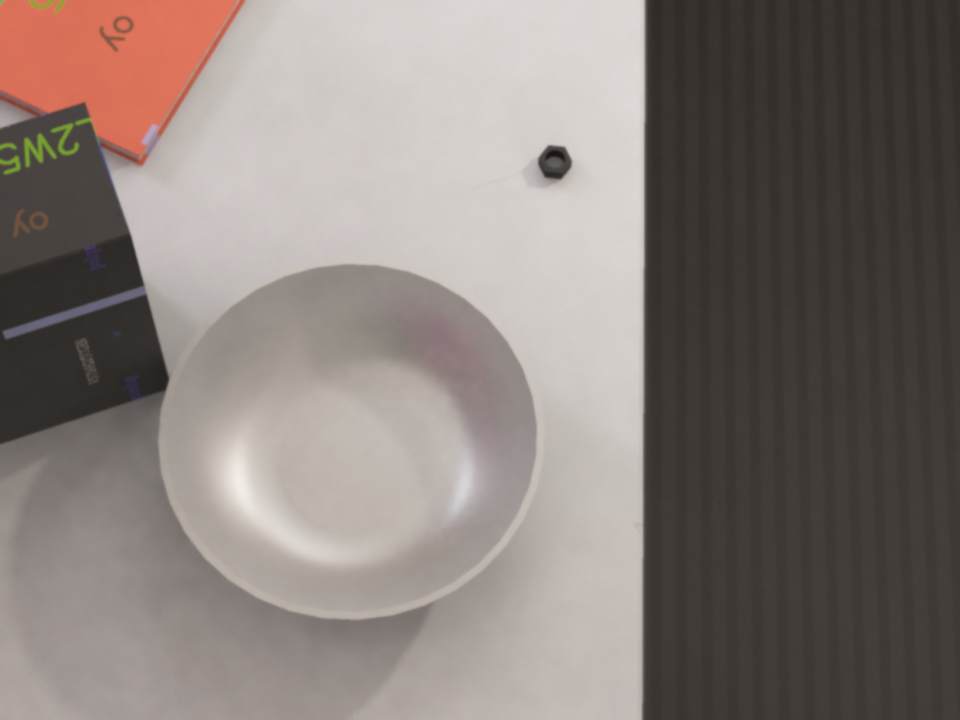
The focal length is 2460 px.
Is the separation between the nut at <558, 153> and the camera under 200 cm? Answer yes or no. -> Yes
Tell me the distance between the camera and the bowl at <351, 438>. (in centimeters) Leave out the unit. -> 101.6
Need depth of the point at <538, 373> from the camera. (in centimeters) Leave out the unit. -> 103.3
Identify the one closer to the camera: the point at <921, 354> or the point at <562, 565>. -> point at <562, 565>
